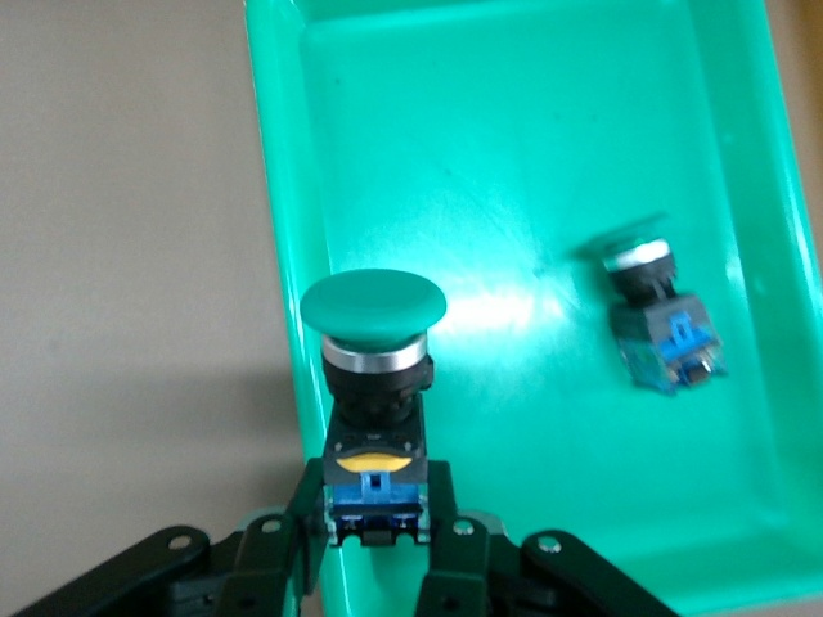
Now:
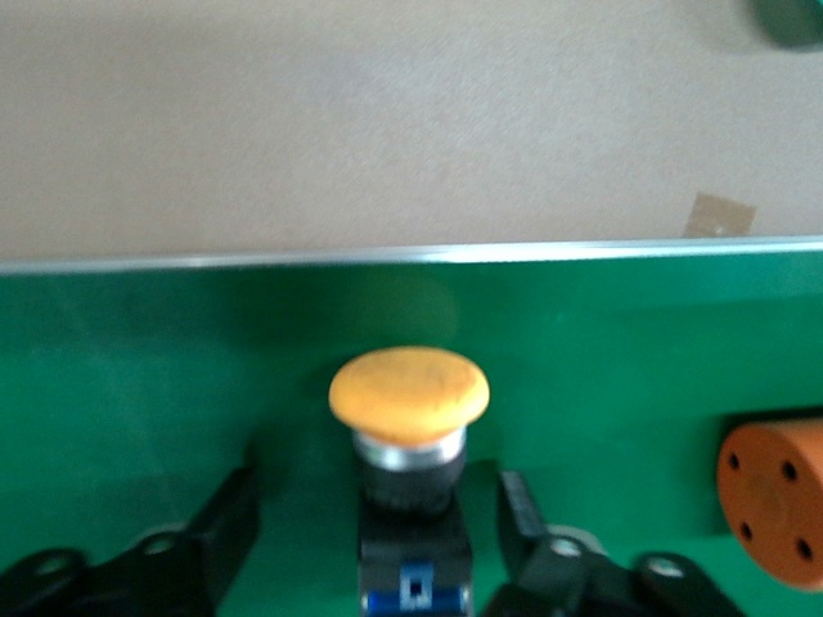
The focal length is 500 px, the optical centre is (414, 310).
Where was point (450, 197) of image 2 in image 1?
out of view
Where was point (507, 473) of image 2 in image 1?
on the gripper
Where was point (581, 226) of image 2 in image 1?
out of view
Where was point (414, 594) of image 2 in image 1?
moved
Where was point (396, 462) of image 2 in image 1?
moved
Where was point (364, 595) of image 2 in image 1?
moved
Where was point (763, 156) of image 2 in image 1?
out of view
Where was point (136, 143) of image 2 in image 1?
out of view
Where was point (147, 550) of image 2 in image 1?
on the gripper
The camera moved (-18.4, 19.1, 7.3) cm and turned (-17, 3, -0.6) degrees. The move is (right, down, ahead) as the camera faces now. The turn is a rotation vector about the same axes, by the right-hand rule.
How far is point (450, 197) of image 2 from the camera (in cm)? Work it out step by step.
Match in image 1: out of view, so can't triangulate
Depth ≈ 20.1 cm
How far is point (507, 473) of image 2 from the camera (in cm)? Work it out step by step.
Match in image 1: it moves with the camera, so can't triangulate
Depth ≈ 14.6 cm
